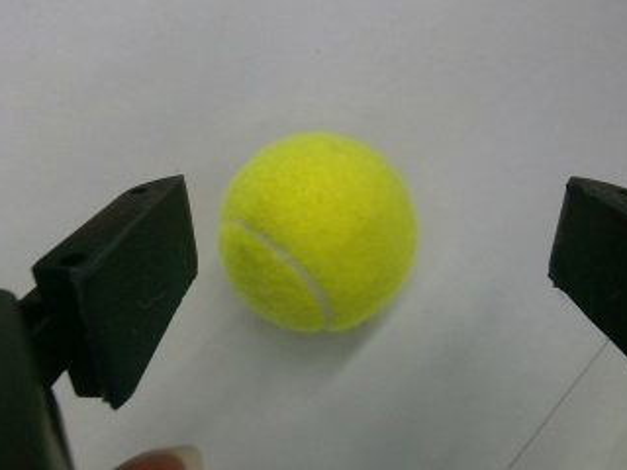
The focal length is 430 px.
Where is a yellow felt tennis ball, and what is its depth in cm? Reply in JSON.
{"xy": [316, 239], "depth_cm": 11.5}
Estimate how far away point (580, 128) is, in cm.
21.6
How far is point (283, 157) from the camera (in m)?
0.12
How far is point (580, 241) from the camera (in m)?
0.09
